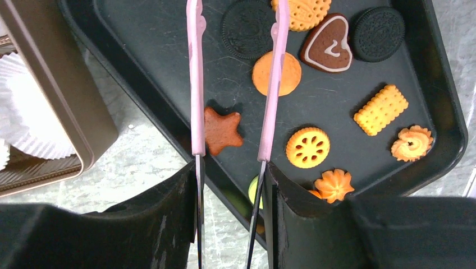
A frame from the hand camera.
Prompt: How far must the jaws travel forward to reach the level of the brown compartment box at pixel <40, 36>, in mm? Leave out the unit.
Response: 70

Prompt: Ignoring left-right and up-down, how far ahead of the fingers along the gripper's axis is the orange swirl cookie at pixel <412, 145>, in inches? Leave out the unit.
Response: 3.0

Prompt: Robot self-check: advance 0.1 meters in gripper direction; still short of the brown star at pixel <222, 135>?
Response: no

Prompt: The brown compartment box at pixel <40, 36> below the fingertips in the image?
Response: no

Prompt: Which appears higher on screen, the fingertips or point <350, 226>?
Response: the fingertips

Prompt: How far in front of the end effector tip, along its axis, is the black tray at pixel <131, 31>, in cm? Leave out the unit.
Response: 11.1

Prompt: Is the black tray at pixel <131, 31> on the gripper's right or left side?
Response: left

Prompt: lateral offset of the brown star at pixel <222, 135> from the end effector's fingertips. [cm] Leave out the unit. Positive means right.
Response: -1.3

